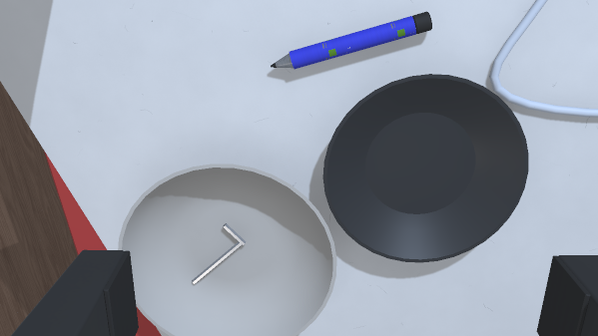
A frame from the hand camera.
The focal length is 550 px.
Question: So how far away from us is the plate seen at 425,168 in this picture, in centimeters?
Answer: Its depth is about 43.7 cm.

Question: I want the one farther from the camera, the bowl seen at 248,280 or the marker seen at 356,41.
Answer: It would be the bowl.

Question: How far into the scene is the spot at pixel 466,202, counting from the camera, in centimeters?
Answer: Maybe 44.3 cm.

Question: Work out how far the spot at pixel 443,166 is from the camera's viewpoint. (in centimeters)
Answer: That's 43.6 cm.

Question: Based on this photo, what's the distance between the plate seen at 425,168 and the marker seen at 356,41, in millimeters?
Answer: They're about 117 mm apart.

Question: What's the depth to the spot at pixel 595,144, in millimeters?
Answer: 430 mm from the camera.

